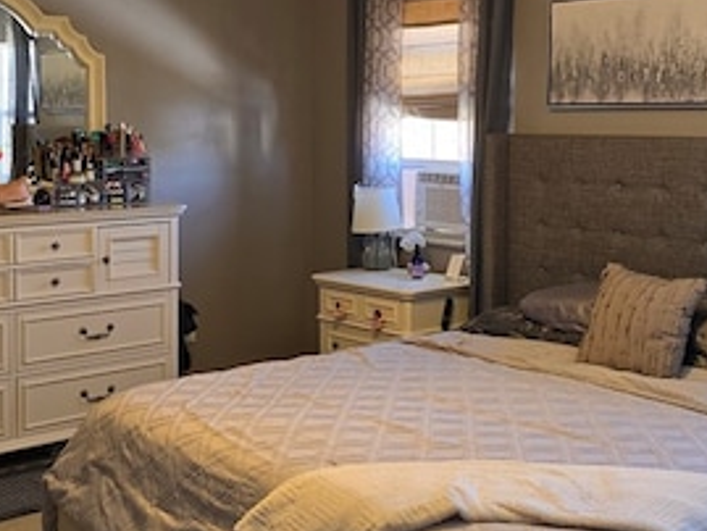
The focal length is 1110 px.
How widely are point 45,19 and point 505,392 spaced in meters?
2.96

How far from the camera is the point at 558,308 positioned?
13.7 ft

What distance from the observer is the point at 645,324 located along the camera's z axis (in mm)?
3703

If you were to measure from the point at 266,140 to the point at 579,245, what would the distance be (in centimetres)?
216

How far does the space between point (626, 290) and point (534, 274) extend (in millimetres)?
896

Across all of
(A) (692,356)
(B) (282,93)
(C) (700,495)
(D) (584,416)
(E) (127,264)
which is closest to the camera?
(C) (700,495)

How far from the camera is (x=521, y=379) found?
11.9 ft

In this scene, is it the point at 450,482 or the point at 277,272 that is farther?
the point at 277,272

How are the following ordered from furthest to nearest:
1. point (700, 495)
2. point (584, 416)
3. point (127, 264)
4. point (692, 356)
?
point (127, 264), point (692, 356), point (584, 416), point (700, 495)

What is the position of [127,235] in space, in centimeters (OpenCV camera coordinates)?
(-103, -15, 512)

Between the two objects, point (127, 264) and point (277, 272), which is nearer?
point (127, 264)

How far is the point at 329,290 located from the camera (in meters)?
5.32

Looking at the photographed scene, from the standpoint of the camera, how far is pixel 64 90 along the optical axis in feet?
17.2

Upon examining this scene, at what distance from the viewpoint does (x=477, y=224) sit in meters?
4.96

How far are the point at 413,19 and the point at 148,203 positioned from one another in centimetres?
160

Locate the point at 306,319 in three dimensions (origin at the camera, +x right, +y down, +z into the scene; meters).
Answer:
(-0.26, 0.29, 6.31)

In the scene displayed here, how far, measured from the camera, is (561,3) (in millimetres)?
4678

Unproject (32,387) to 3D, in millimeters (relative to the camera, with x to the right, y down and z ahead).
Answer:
(-1374, 513, 4919)

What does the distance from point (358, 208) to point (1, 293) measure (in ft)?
5.41

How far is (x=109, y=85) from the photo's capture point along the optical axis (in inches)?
214

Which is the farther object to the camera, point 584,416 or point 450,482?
point 584,416

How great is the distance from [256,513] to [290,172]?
366 centimetres

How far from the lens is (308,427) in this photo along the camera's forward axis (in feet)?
10.1
